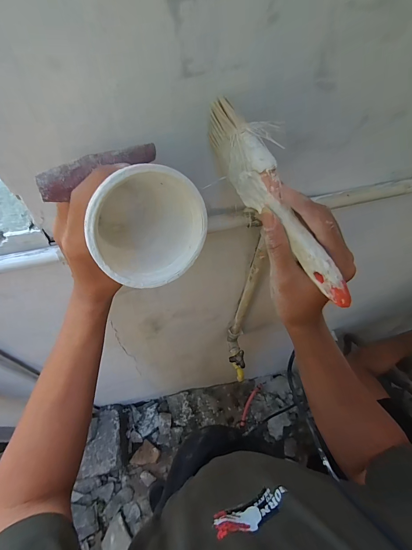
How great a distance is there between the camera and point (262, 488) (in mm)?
309

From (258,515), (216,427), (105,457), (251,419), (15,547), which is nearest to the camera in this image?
(15,547)

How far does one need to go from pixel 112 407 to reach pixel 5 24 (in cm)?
137.1

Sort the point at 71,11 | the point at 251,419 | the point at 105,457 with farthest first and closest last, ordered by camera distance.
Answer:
1. the point at 251,419
2. the point at 105,457
3. the point at 71,11

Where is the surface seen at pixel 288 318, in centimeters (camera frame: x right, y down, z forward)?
(8.4, 4.4, 28.7)

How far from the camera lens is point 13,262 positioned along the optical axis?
345 mm

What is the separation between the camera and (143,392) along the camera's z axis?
4.413 ft

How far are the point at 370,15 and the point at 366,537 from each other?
1.385ft

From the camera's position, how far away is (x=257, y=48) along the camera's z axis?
0.788 feet

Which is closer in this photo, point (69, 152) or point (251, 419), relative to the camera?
point (69, 152)

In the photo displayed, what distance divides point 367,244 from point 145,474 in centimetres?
138.8

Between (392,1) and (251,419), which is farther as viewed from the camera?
(251,419)

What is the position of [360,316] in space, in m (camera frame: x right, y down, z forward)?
(0.735, 0.194, 1.339)

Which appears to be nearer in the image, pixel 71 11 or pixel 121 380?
pixel 71 11

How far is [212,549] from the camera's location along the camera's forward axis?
9.83 inches

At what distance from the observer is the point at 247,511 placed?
0.293 metres

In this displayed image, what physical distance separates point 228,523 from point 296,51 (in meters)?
0.441

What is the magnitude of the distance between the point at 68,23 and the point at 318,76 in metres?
0.217

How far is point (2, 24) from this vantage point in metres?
0.193

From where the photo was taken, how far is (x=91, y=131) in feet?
0.853

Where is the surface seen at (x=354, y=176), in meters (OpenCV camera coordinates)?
(0.203, -0.134, 0.385)

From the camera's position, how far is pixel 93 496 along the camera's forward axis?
1258mm

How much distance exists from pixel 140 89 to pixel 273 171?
136 millimetres
